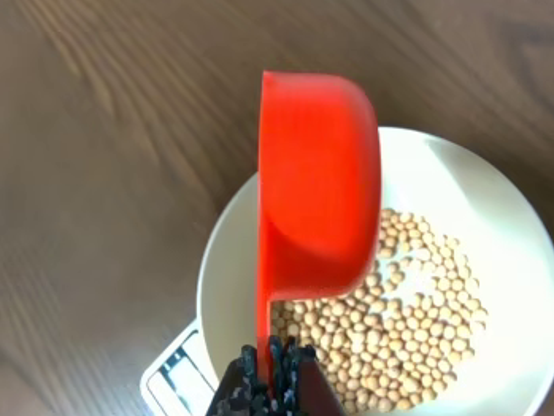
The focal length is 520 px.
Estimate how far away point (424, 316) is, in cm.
28.5
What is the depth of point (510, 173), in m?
0.337
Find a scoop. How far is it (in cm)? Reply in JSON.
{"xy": [318, 205], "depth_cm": 11.0}
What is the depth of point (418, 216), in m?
0.300
